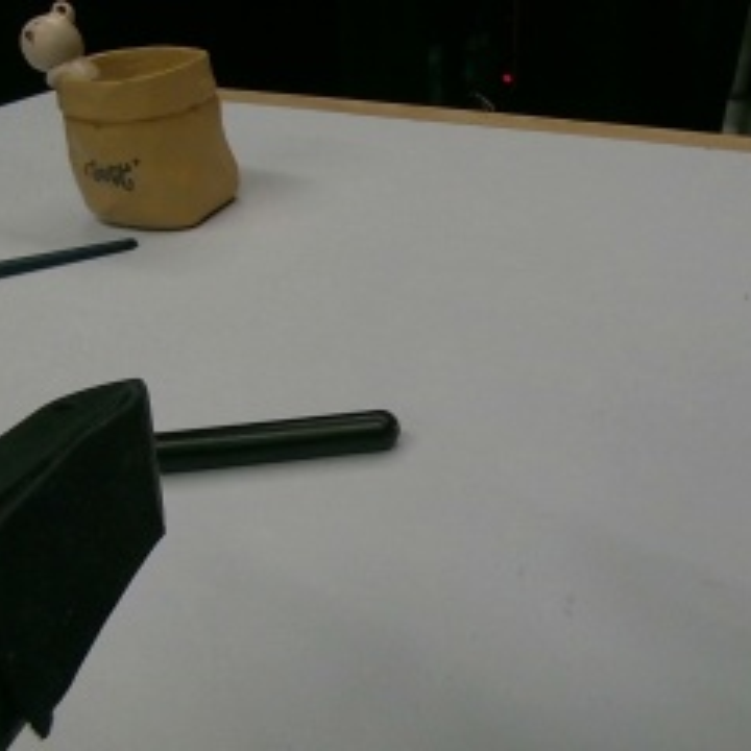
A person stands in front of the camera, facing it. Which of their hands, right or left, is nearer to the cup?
right
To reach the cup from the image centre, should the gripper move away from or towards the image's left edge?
towards
